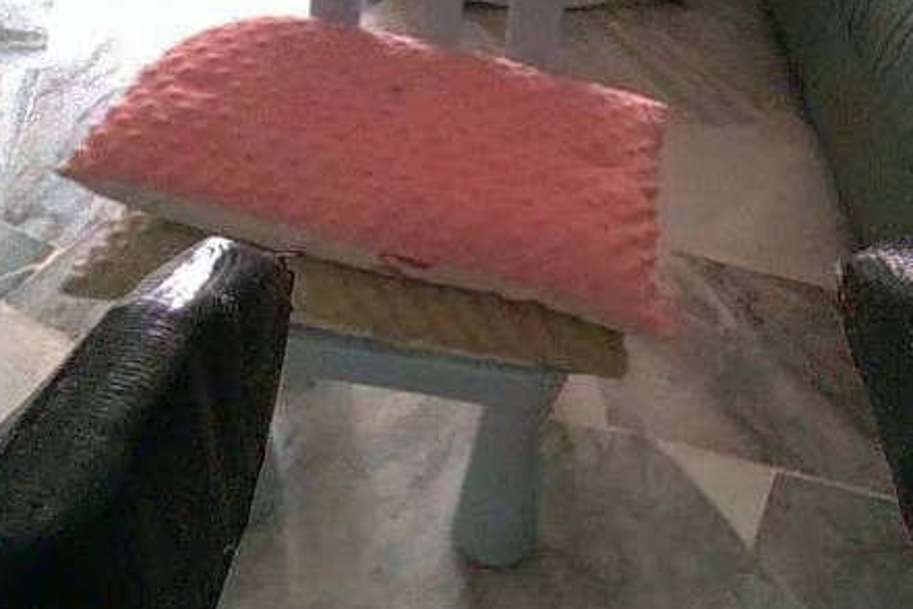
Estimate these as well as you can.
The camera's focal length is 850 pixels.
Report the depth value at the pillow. approx. 60.3 cm
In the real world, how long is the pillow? approx. 40.7 cm
